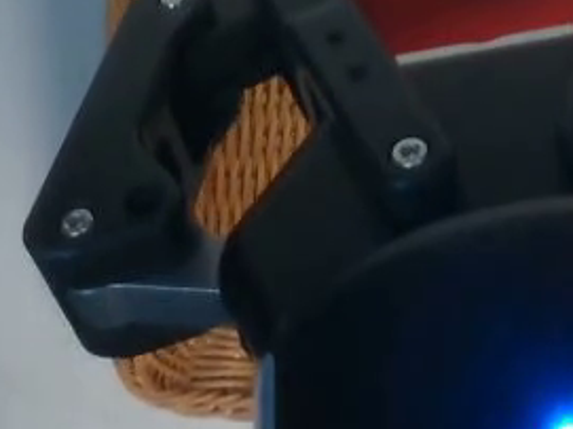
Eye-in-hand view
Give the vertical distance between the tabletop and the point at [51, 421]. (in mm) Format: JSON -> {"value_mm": 0}
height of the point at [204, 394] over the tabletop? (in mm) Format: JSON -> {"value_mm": 64}
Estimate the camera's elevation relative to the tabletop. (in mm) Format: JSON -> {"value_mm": 367}
